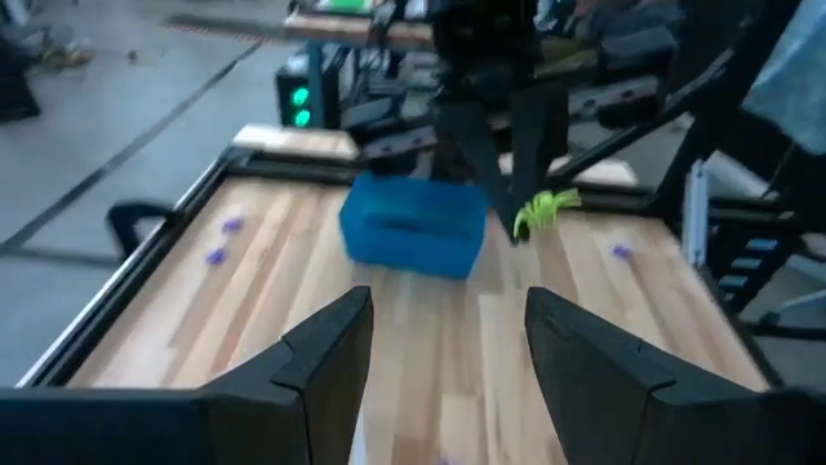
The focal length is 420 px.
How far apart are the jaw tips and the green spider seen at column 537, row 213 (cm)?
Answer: 10.7
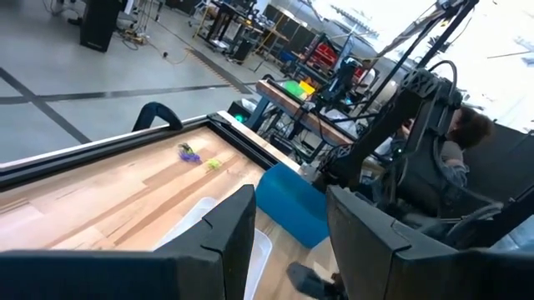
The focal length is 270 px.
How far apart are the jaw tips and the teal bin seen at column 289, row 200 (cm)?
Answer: 44.5
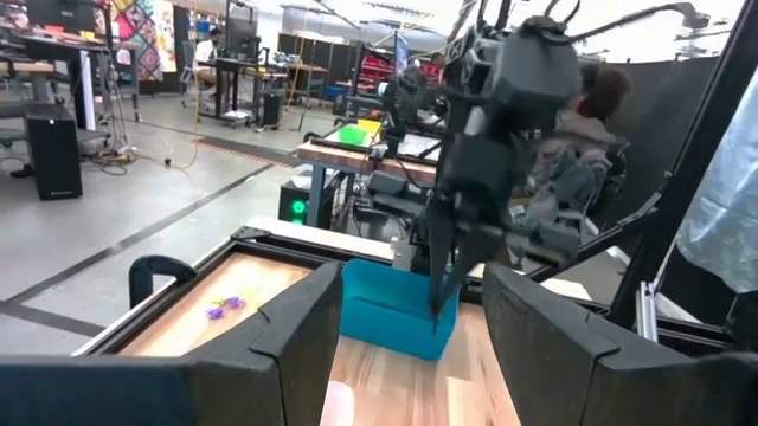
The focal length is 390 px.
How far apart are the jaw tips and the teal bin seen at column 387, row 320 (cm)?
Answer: 44.0
